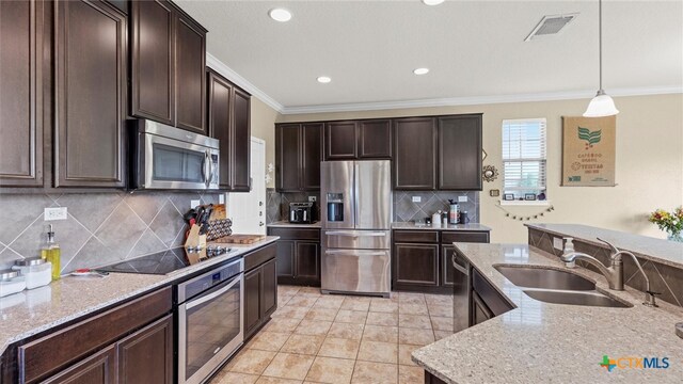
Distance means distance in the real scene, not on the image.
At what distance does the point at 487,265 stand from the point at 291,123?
341 centimetres

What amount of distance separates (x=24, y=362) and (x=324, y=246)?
3.12 m

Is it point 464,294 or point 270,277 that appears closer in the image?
point 464,294

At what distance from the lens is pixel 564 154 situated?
4160 millimetres

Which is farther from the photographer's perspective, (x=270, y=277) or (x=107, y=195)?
(x=270, y=277)

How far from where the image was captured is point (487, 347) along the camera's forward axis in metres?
0.93

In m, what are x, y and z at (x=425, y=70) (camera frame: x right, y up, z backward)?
(0.94, 1.36, -3.37)

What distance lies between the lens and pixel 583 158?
13.5 feet

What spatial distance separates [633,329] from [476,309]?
3.05ft

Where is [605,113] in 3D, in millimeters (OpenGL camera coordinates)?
(1789, 531, -2041)

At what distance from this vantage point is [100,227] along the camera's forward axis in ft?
6.30

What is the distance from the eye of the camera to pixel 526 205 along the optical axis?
14.0ft

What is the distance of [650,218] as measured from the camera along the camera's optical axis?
393 cm

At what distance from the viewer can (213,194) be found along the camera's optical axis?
3.10 meters

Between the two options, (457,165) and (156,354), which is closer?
(156,354)

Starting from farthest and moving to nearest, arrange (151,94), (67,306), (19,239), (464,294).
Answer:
(464,294)
(151,94)
(19,239)
(67,306)

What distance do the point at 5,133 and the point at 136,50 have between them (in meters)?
0.83

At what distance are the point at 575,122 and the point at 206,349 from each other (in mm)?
5035

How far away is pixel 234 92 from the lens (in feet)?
9.30

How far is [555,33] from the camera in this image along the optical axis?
2.59 metres

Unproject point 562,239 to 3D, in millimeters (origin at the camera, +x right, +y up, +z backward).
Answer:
(1536, -329, -2090)

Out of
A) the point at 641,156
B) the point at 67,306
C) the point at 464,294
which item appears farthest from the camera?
the point at 641,156

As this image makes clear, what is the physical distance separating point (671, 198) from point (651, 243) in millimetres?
3424
